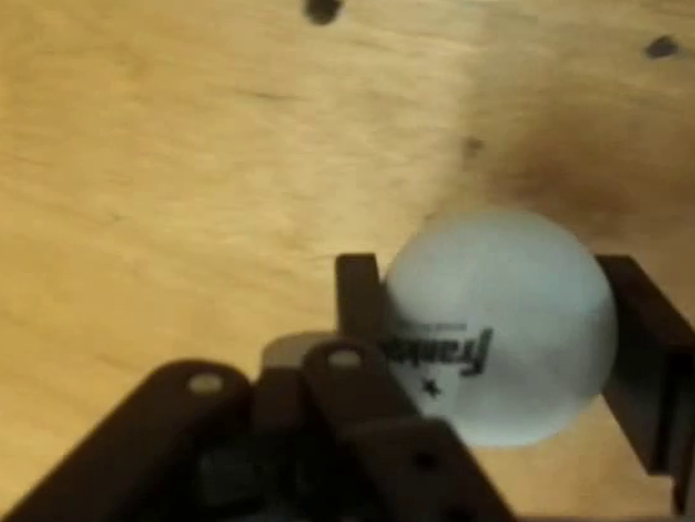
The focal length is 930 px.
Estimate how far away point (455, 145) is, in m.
0.217
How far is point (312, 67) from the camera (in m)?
0.225
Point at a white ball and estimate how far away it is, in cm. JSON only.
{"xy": [525, 315], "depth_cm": 14.1}
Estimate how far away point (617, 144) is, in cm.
20.6
